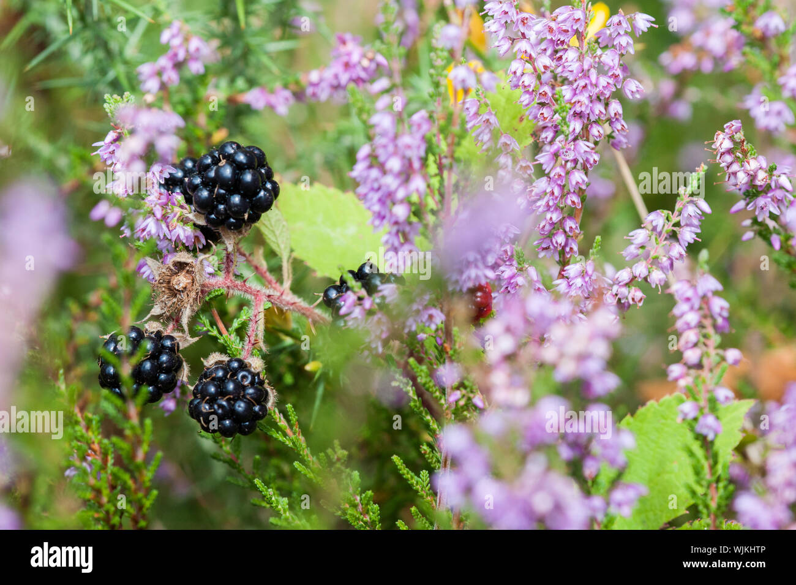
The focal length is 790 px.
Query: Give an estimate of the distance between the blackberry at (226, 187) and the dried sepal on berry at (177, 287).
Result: 2.1 cm
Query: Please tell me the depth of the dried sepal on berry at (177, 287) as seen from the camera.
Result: 15.1 cm
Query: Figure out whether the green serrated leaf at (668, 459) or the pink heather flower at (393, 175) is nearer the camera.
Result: The pink heather flower
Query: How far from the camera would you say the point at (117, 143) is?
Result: 15.5 cm
